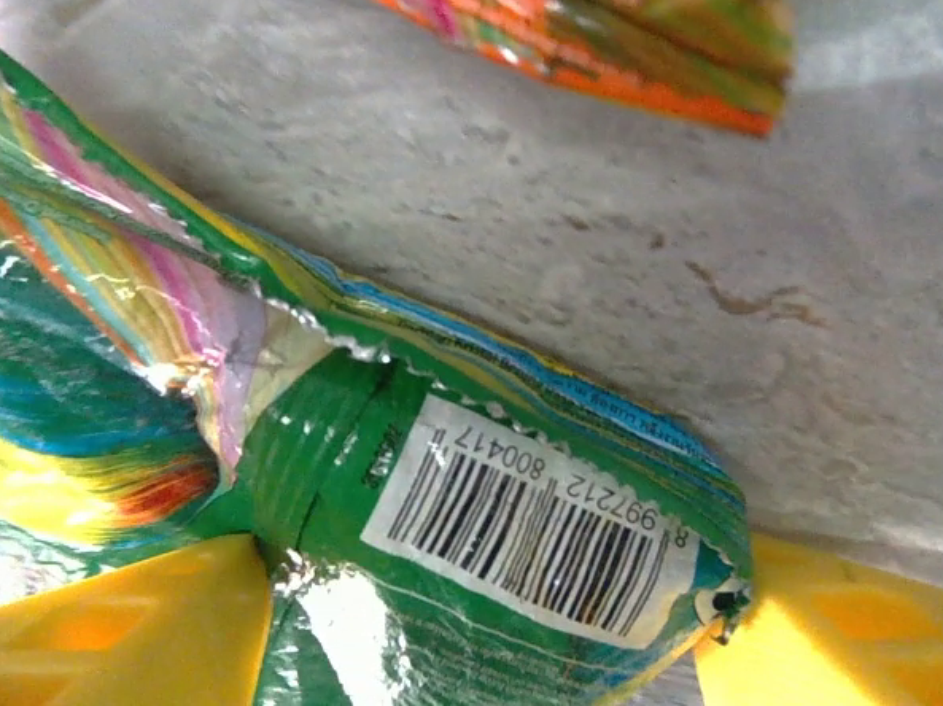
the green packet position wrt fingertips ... 1 mm right, then 18 mm up, then 13 mm back
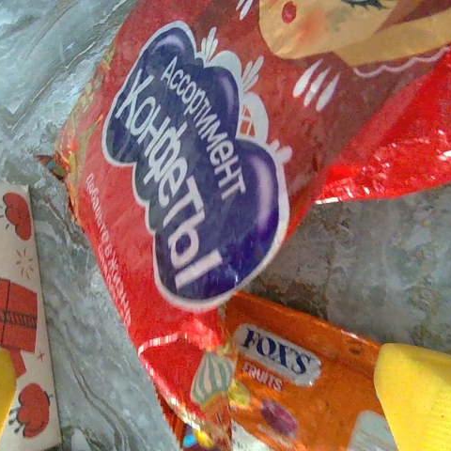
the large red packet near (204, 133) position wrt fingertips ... 3 mm right, then 50 mm up, then 43 mm forward
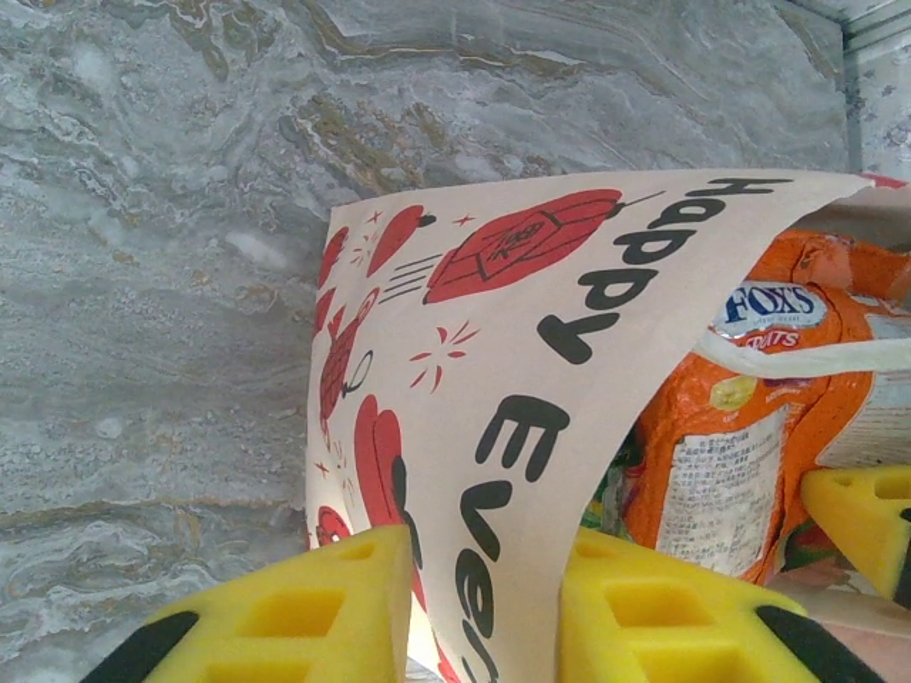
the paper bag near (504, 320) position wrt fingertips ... 6 mm right, then 29 mm up, then 31 mm forward
